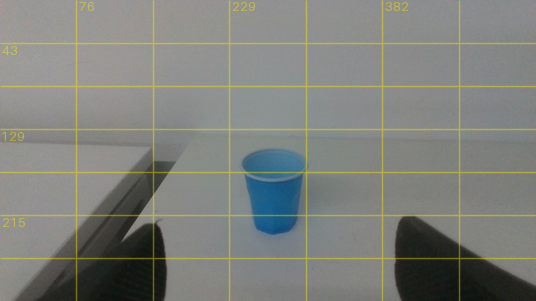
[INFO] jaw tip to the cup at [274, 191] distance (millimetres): 253
